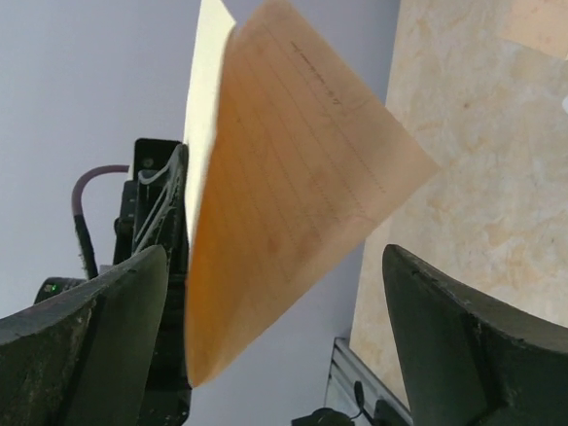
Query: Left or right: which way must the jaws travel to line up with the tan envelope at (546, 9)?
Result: Right.
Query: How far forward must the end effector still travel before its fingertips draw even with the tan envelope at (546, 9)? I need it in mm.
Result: 321 mm.
